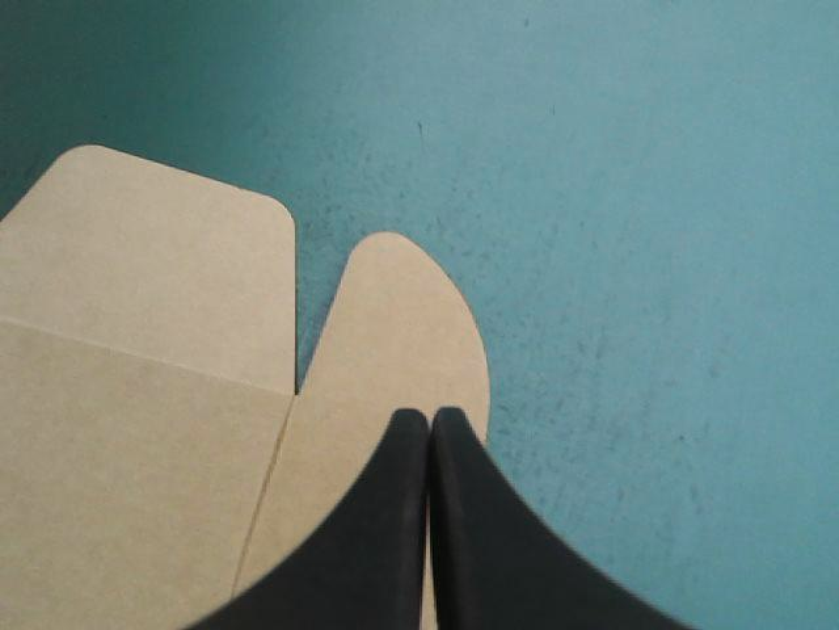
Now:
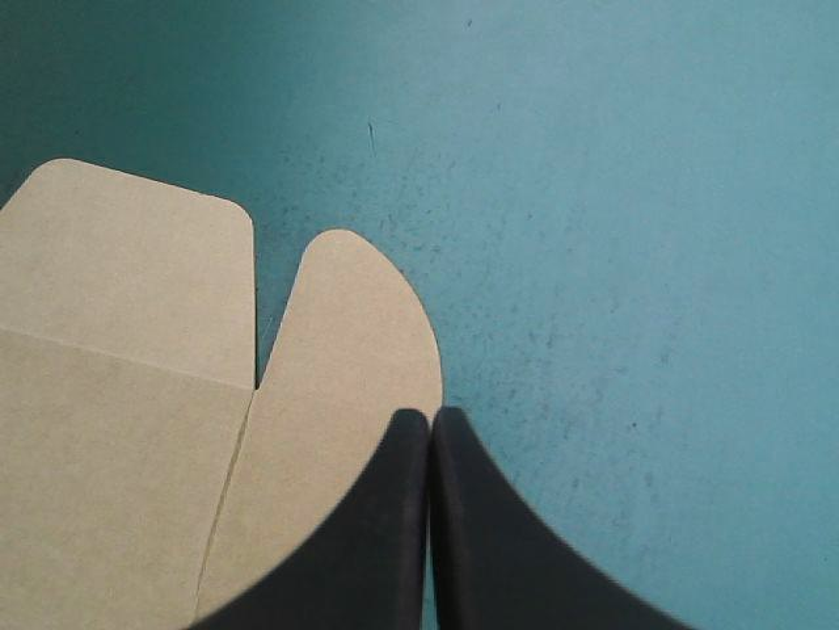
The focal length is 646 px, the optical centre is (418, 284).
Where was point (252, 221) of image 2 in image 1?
[293, 219]
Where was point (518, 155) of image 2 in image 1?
[569, 161]
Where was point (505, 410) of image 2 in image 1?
[553, 423]
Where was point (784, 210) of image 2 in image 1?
[833, 228]
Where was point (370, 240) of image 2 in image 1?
[416, 243]
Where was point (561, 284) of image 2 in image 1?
[612, 295]
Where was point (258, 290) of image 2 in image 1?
[300, 292]
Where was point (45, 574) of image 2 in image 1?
[70, 587]
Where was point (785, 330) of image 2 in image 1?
[833, 348]
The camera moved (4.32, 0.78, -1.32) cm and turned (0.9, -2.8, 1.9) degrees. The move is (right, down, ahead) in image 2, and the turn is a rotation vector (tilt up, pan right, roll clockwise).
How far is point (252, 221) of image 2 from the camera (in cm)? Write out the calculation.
In image 1: (293, 219)
Lens distortion: small
With the camera's turn undone = (293, 219) rotated by (-0.9, 2.8, -1.9) degrees = (324, 233)
Shift in x = 324 − 252 = 72 px
Pixels from centre = 324 − 418 = -94 px
Depth = (focal length × move right − pixels from centre × move ahead) / shift = (646 × 4.32 − (-94) × (-1.32)) / 72 = (2790.72 − 124.08) / 72 = 2666.64 / 72 = 37.0 cm
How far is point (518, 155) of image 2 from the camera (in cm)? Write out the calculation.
In image 1: (569, 161)
Lens distortion: small
With the camera's turn undone = (569, 161) rotated by (-0.9, 2.8, -1.9) degrees = (598, 164)
Shift in x = 598 − 518 = 80 px
Pixels from centre = 598 − 418 = 180 px
Depth = (focal length × move right − pixels from centre × move ahead) / shift = (646 × 4.32 − 180 × (-1.32)) / 80 = (2790.72 − (-237.6)) / 80 = 3028.32 / 80 = 37.9 cm
